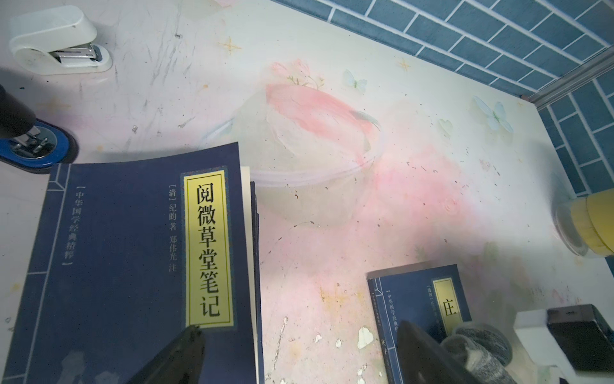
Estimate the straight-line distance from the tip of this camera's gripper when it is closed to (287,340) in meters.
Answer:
0.124

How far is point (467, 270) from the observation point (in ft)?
0.993

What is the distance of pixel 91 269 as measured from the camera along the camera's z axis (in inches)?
5.26

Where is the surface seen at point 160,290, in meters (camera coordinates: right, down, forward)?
(-0.087, 0.050, 0.135)

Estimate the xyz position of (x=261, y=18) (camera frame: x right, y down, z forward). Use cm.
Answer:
(-5.8, -25.6, 31.7)

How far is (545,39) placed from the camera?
1.480ft

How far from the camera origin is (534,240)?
38.0cm

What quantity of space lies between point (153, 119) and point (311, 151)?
0.174 metres

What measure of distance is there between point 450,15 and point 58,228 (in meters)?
0.616

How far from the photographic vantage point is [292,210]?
0.789 feet

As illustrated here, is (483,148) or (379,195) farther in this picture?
(483,148)

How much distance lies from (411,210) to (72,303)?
34.2 cm

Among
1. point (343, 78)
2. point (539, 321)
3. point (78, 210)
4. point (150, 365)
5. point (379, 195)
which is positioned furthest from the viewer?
point (343, 78)

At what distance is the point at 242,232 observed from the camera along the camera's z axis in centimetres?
13.4

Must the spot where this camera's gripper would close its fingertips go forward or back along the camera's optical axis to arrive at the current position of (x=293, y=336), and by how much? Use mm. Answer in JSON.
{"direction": "forward", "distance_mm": 107}

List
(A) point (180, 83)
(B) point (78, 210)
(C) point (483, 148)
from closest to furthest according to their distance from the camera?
(B) point (78, 210) → (A) point (180, 83) → (C) point (483, 148)

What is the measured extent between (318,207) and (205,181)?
13.9 cm

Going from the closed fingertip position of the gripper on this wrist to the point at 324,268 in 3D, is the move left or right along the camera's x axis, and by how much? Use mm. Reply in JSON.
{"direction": "right", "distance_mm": 26}

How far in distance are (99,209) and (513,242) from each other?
53.7 centimetres

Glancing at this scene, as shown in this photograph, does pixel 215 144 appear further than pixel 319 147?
No

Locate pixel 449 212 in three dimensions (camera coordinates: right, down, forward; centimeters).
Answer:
(22.7, 1.2, 32.6)

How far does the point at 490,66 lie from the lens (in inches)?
19.79

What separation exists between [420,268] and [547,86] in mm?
675

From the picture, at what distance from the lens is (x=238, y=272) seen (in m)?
0.132

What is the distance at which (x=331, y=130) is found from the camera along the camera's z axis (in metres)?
0.295

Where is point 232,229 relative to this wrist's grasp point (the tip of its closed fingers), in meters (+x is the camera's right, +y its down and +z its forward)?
(-0.043, -0.036, 0.040)

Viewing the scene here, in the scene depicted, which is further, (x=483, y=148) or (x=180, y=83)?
(x=483, y=148)
